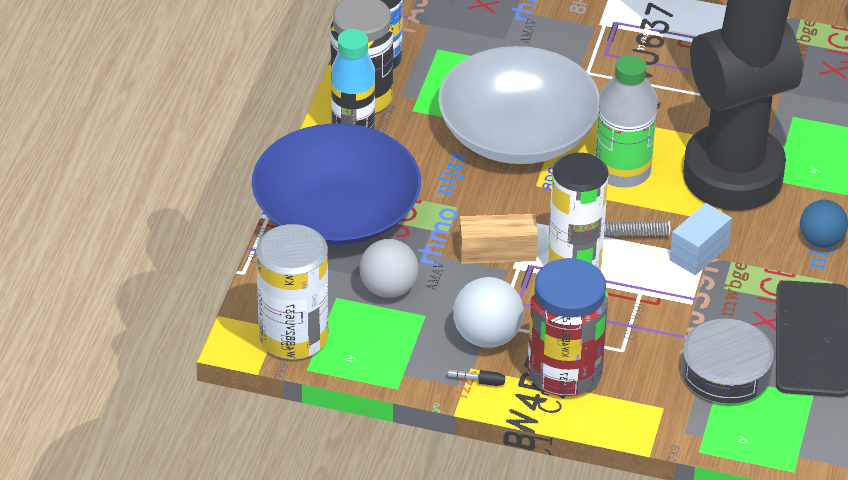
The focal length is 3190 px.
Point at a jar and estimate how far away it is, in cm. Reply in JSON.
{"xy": [567, 327], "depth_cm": 291.2}
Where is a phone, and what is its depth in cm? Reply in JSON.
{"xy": [812, 338], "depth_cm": 303.2}
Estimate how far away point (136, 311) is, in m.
4.252
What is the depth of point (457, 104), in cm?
324.5
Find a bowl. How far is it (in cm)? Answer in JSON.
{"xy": [519, 104], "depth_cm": 326.7}
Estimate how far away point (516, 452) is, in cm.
408.3
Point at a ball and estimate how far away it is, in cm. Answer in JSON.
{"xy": [488, 312], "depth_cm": 298.2}
